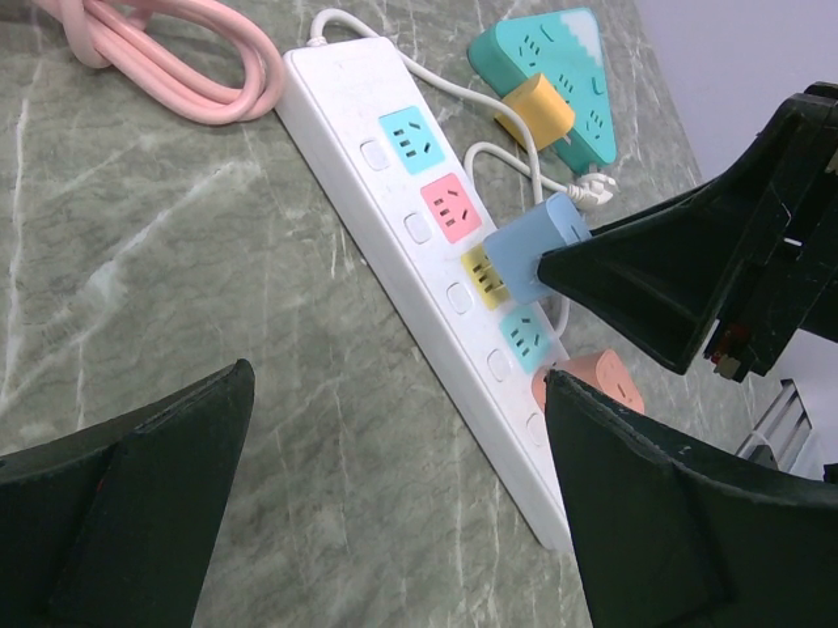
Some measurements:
Check whether the teal power strip sits less than 61 cm away from the jaw tips. Yes or no?
Yes
How far left or right of the fingertips is the blue plug in cm?
6.7 cm to the right
The blue plug — how far ahead of the fingertips along the approach axis in cm?
10.1 cm
